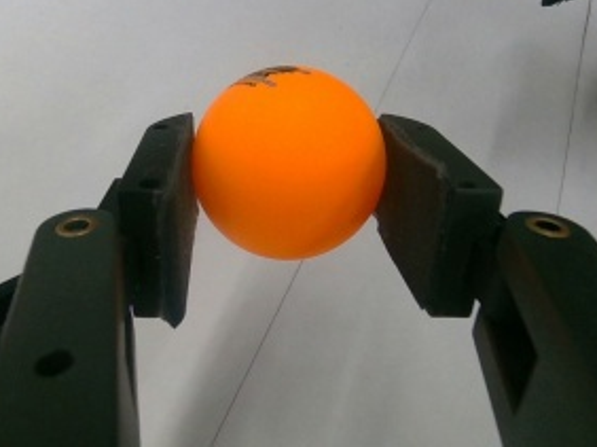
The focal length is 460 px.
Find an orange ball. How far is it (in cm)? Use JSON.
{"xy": [288, 159], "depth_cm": 7.5}
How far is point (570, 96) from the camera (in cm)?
25.1
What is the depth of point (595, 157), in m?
0.228
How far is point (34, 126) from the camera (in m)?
0.193
